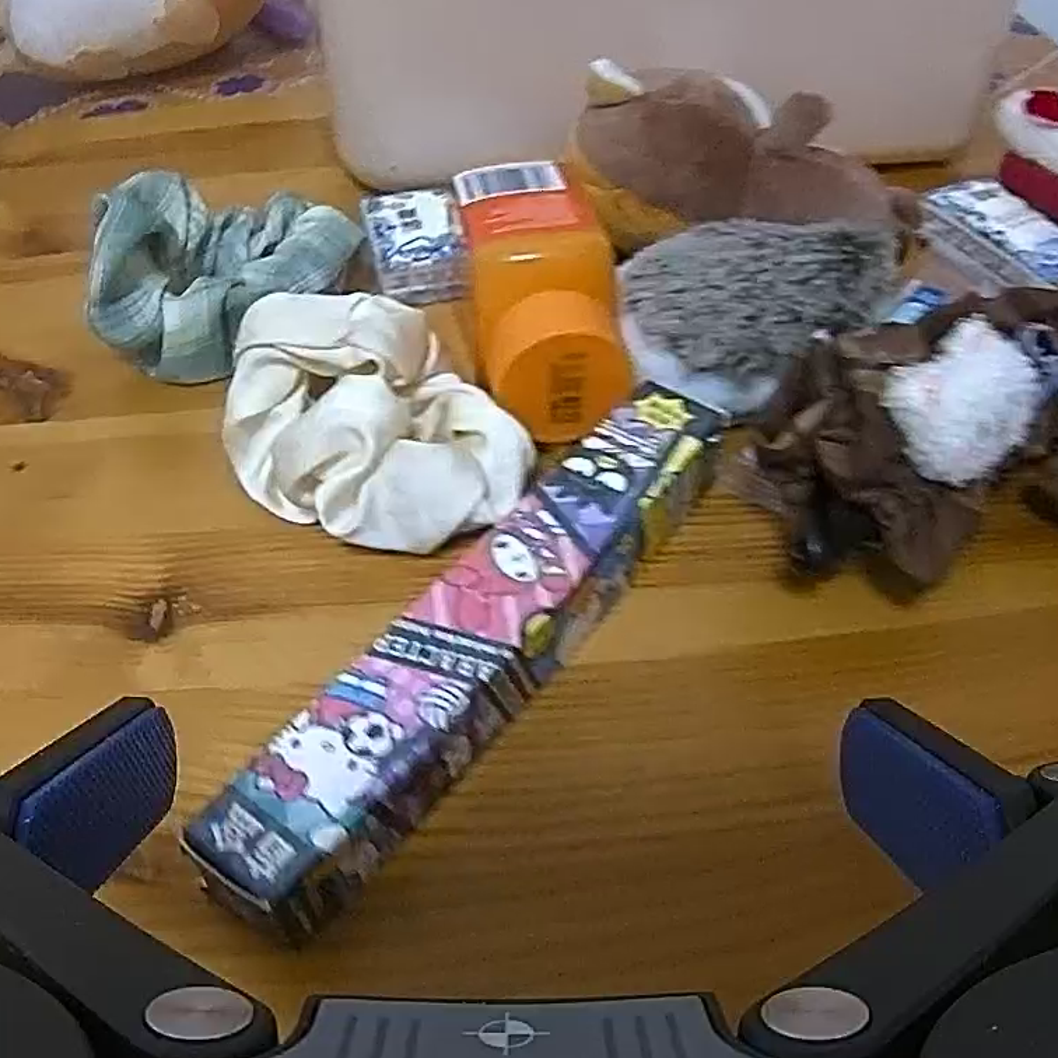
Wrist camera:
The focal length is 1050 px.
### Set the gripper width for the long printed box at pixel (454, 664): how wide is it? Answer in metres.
0.032m

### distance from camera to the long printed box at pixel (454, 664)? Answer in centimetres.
20.5cm

